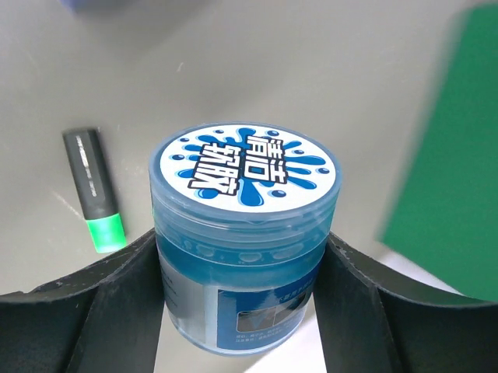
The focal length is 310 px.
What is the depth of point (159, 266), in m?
0.12
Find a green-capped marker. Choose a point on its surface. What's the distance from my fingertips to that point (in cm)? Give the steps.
Where the fingertips would meet: pixel (241, 230), depth ≈ 14.9 cm
Green-capped marker: pixel (87, 161), depth ≈ 24.0 cm
Forward = object depth − fingertip depth = 24.0 − 14.9 = 9.1 cm
Right of the fingertips ≈ -12.4 cm
Down from the fingertips ≈ -4.2 cm
Total distance = √(forward² + right² + down²) = √(9.1² + (-12.4)² + (-4.2)²) = 15.9 cm
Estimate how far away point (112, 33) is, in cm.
22.9
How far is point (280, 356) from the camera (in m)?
0.43
